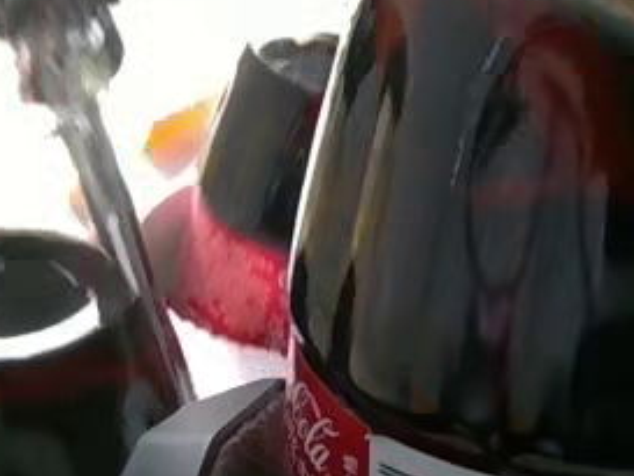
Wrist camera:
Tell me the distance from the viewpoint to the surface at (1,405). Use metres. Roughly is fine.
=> 0.10 metres.
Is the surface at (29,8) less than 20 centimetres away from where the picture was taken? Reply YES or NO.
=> YES.
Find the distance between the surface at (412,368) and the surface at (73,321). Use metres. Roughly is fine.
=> 0.05 metres.
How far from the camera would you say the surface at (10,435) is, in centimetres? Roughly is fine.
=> 10 centimetres.
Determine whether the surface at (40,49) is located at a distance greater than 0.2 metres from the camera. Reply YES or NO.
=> NO.
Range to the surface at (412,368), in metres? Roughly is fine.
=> 0.06 metres.
